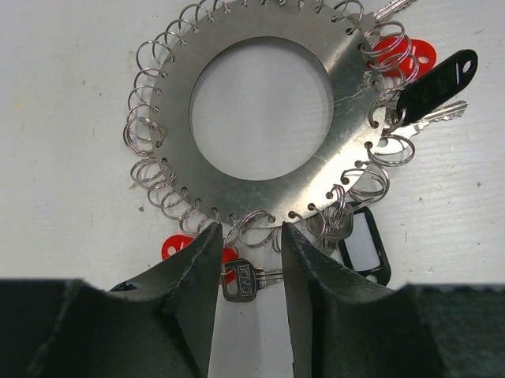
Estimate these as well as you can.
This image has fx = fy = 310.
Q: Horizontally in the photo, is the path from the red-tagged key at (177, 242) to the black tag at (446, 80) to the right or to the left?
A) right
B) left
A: A
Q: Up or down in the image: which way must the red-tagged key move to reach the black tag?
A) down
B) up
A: B
